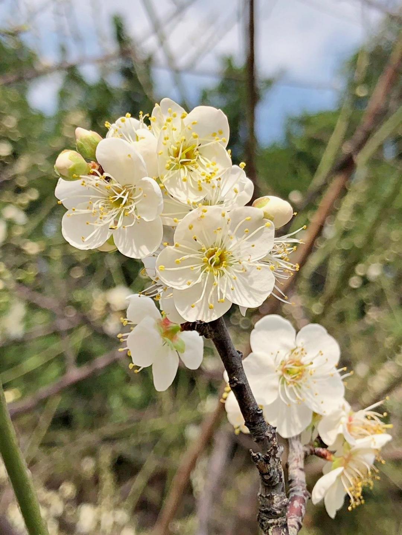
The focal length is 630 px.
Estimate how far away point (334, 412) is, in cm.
15.0
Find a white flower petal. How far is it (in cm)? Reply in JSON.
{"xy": [200, 304], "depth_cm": 12.0}
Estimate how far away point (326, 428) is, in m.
0.151
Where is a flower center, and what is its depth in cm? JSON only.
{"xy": [171, 335], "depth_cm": 13.9}
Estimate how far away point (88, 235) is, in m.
0.130
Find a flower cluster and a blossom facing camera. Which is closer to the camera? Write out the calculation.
Flower cluster: at (176, 209), depth ≈ 12.4 cm
Blossom facing camera: at (293, 373), depth ≈ 16.1 cm
Comparison: 12.4 < 16.1
Answer: flower cluster
